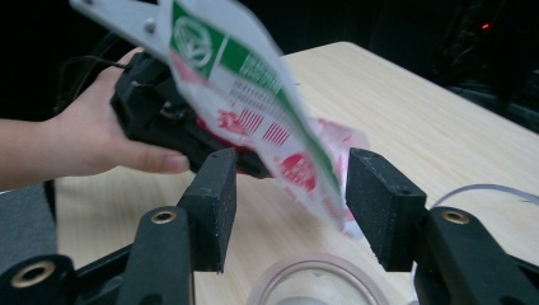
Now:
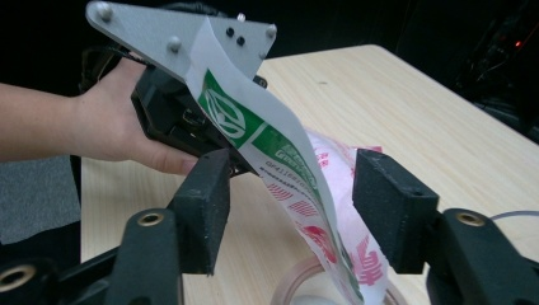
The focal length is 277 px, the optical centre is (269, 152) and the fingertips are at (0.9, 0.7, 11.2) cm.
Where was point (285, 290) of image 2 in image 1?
[261, 289]
